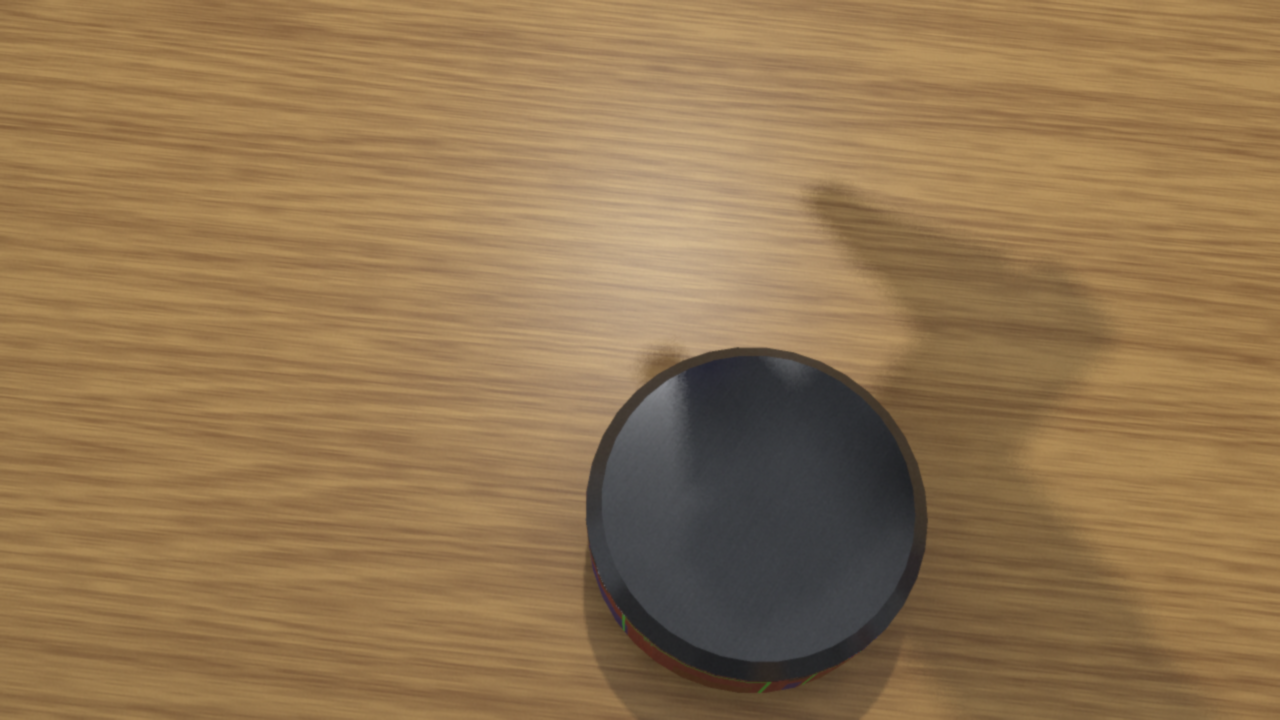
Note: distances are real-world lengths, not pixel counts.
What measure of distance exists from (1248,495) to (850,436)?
0.122m

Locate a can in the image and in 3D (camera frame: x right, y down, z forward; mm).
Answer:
[754,519], at (28, 39, 293)

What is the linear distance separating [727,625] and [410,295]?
0.452 ft

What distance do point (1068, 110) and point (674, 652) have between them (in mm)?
216

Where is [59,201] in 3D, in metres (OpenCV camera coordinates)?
(-0.175, -0.048, 0.362)

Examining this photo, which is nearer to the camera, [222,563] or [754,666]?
[754,666]

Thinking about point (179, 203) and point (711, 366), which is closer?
point (711, 366)

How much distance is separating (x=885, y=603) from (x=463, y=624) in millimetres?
110

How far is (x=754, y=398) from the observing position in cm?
30.4

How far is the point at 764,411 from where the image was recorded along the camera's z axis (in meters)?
0.303

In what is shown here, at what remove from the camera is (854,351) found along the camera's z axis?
34.7 centimetres

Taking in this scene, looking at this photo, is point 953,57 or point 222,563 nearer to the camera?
point 222,563

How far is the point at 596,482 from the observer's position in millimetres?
298

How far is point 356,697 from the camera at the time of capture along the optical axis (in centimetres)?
31.0

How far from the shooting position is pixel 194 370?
0.342 meters

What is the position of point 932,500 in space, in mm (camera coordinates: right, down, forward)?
(81, 39, 331)

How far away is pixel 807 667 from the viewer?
0.283 m

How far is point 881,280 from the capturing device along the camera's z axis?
356mm
